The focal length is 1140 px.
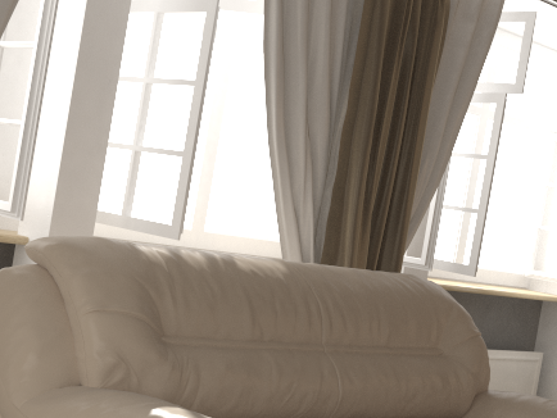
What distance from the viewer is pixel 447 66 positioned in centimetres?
508

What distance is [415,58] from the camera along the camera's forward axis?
4.82m

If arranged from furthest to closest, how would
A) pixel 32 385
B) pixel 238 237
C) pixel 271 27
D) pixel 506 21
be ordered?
pixel 506 21 → pixel 238 237 → pixel 271 27 → pixel 32 385

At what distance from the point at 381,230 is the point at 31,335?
2208 millimetres

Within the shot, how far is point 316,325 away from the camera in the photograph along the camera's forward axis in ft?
11.4

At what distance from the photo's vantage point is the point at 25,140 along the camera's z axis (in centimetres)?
373

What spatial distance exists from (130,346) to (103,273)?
21cm

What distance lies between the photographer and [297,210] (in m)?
4.51

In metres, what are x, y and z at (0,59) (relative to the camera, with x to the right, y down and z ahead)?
(-0.99, -0.53, 3.98)

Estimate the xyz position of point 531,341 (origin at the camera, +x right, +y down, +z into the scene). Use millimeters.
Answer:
(1573, 830, 7246)

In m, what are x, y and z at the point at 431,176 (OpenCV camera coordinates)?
(0.67, -0.14, 5.11)

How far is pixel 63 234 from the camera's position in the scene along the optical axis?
4119 mm

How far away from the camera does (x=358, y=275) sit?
151 inches

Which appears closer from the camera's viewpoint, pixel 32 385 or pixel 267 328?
pixel 32 385

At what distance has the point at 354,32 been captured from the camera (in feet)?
15.1

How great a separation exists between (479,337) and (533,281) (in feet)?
11.1

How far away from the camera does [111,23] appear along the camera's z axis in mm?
4161

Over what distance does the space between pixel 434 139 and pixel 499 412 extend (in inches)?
59.6

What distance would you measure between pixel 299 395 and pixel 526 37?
308cm

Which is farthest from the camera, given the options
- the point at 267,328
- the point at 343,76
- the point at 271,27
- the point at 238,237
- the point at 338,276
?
the point at 238,237

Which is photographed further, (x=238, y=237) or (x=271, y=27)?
(x=238, y=237)

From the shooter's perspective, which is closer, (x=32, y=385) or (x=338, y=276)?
(x=32, y=385)

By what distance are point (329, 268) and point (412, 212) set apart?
129 centimetres
